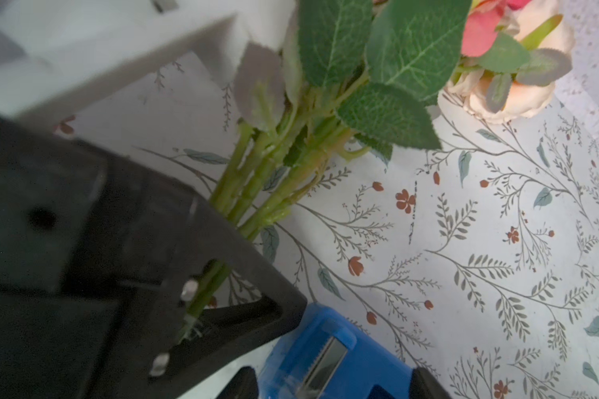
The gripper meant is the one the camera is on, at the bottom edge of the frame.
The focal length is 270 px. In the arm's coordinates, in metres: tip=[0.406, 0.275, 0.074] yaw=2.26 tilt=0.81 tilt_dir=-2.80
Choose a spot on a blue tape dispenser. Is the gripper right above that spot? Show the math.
Blue tape dispenser: at (335, 384)
Going straight down, the gripper lands at: (322, 375)
Offset right in the picture ≈ 0.008 m
Offset up in the picture ≈ -0.005 m
Picture right, in the arm's axes = (cos(yaw), sin(yaw)) = (cos(2.26), sin(2.26)) = (-0.636, 0.772)
Picture up, in the arm's axes = (-sin(yaw), cos(yaw)) = (-0.772, -0.636)
Move = offset right · picture right + offset up · picture up = 0.008 · (-0.636, 0.772) + (-0.005) · (-0.772, -0.636) = (-0.001, 0.009) m
Goal = tip + move = (0.406, 0.275) + (-0.001, 0.009) = (0.405, 0.284) m
Distance to move = √((-0.001)² + 0.009²) = 0.009 m
Lined up (within 0.02 m)? 0.009 < 0.02, so yes
